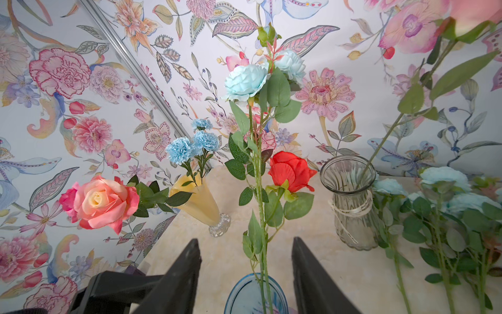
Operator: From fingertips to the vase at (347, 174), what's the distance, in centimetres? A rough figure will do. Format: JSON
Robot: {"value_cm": 37}
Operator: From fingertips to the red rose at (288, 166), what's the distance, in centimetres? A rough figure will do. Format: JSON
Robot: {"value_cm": 20}
